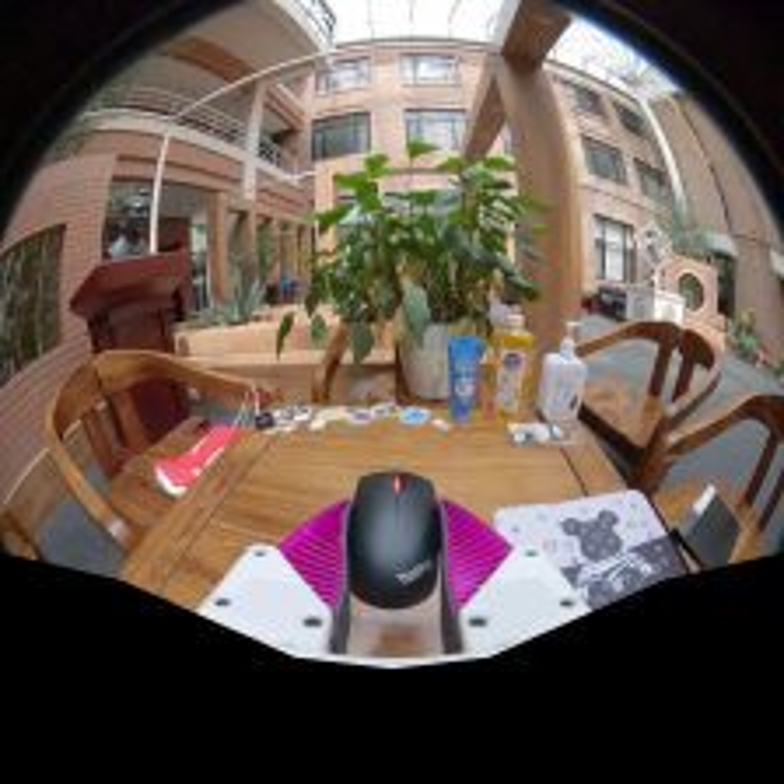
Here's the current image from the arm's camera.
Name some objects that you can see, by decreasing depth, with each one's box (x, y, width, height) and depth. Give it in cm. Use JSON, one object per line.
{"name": "small colourful sticker", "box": [399, 406, 31, 18], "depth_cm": 62.3}
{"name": "red and white bag", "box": [154, 388, 105, 109], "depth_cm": 57.1}
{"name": "blue tube", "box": [448, 336, 35, 84], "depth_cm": 54.8}
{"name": "white pump bottle", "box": [539, 322, 49, 102], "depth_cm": 52.2}
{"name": "yellow liquid bottle", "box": [486, 304, 50, 120], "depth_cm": 51.8}
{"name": "bear print mouse pad", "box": [494, 490, 196, 119], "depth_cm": 25.8}

